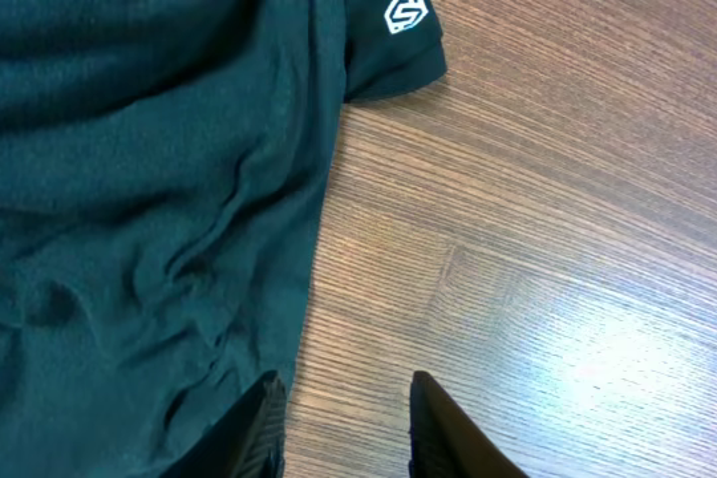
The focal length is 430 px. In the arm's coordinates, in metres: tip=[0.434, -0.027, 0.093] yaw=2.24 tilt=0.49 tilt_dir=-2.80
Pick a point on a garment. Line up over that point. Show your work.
Garment: at (133, 117)
Where the gripper would land: (311, 313)
Gap right in the image ≈ -0.057 m
Gap up in the image ≈ 0.069 m
Image right, in the arm's axes = (cos(yaw), sin(yaw)) = (cos(2.24), sin(2.24)) = (-0.620, 0.784)
Image up, in the arm's axes = (-sin(yaw), cos(yaw)) = (-0.784, -0.620)
Move = gap right × image right + gap up × image up = -0.057 × (-0.620, 0.784) + 0.069 × (-0.784, -0.620) = (-0.019, -0.087) m
New position = tip + move = (0.434, -0.027) + (-0.019, -0.087) = (0.415, -0.114) m
Distance to move = √((-0.019)² + (-0.087)²) = 0.089 m
Lined up to begin with (within 0.02 m)? 0.089 ≥ 0.02, so no
